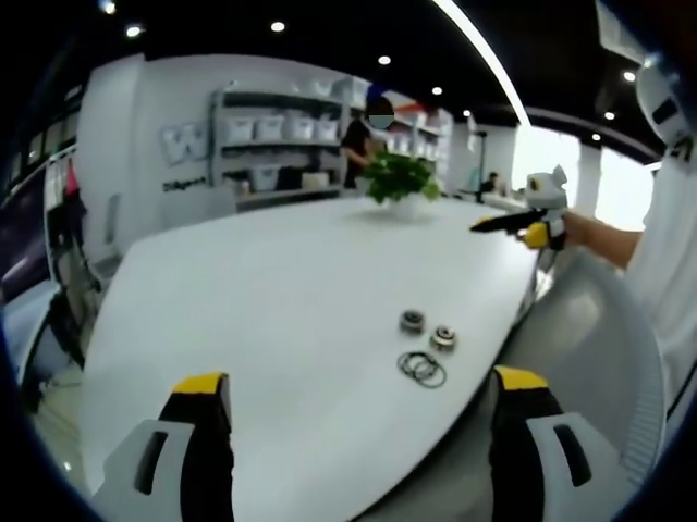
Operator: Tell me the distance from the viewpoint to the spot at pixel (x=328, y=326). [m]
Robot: 0.346
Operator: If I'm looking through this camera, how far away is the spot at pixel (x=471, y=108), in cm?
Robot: 349.4
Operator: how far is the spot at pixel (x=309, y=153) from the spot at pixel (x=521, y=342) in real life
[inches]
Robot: 116.5
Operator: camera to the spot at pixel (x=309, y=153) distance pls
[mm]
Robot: 2665
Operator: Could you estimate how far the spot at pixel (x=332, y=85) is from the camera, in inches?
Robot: 89.3
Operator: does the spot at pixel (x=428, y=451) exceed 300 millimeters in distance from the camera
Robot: no
